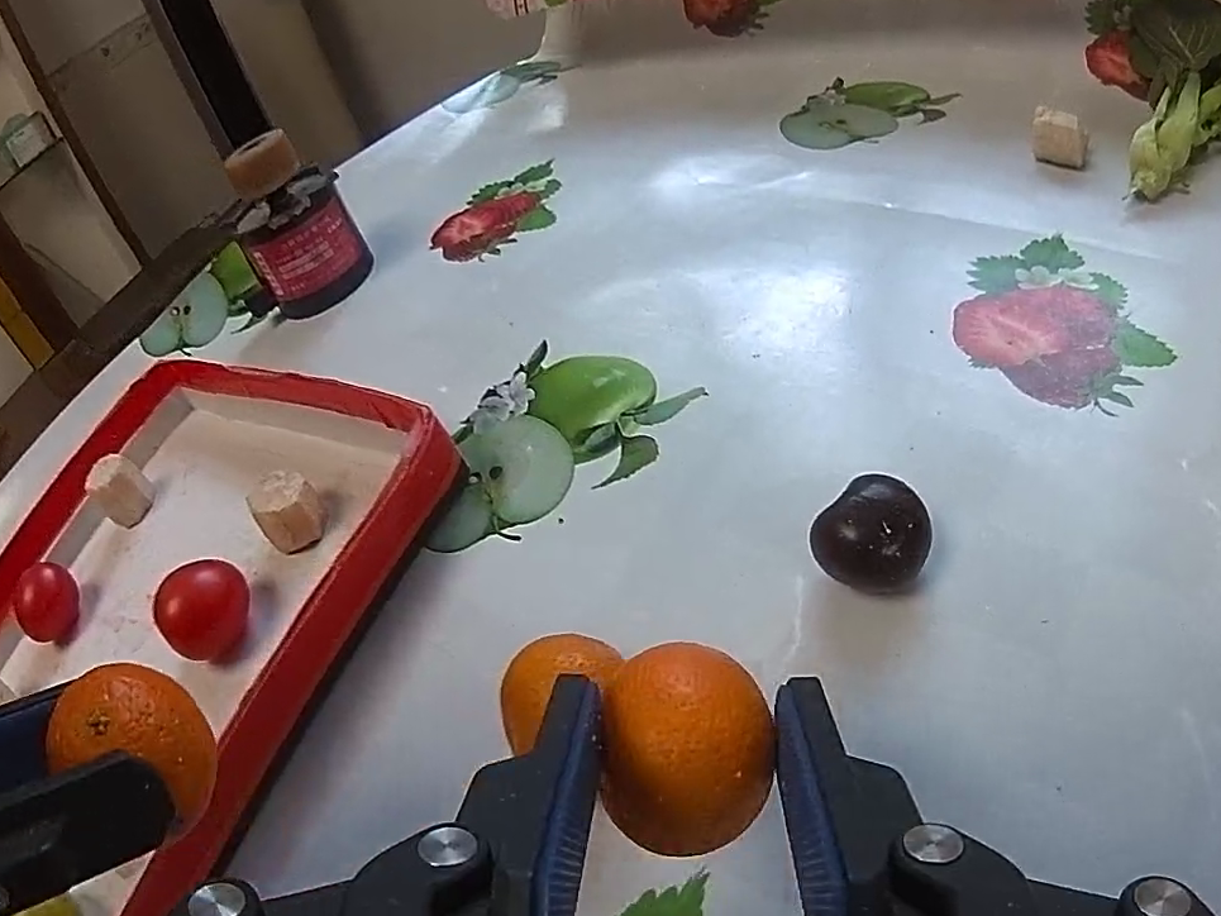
the dark purple-brown round fruit near <868, 537> how wide
In mm, please.
27 mm
Measure the straight-line distance from the orange near <686, 783> to the red-rimmed tray near <292, 645>. In mm, please.
123 mm
